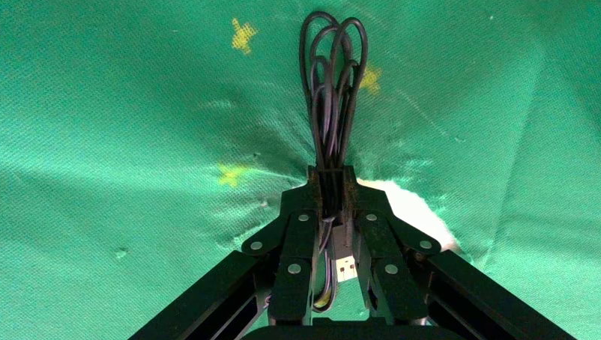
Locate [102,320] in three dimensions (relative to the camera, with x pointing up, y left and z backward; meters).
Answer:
(-0.080, 0.104, -0.173)

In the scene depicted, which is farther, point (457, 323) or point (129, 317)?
point (129, 317)

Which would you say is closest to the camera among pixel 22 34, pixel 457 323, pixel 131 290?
pixel 457 323

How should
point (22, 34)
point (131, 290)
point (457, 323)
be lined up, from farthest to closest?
point (131, 290) → point (22, 34) → point (457, 323)

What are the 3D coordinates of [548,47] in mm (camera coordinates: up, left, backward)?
(64, -129, -165)

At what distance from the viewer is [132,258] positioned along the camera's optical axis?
168 millimetres

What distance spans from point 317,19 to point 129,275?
6.24 inches

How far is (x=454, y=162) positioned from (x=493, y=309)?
0.360ft

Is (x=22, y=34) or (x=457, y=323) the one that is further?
(x=22, y=34)

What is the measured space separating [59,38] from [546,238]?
273 millimetres

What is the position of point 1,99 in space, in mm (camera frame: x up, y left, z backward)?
(31, 133, -148)

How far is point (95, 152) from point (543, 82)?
0.230 meters

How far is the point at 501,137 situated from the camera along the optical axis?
17.3 centimetres

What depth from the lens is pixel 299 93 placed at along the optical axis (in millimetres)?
159

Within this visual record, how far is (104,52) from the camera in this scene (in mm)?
148

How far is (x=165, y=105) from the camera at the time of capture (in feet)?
0.508

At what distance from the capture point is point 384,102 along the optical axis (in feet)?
0.536

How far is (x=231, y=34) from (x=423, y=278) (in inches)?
5.09

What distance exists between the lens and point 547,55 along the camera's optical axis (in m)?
0.166

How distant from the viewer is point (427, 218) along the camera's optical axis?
17.8cm

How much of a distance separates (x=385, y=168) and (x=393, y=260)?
0.085 metres

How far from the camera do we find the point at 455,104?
0.167m
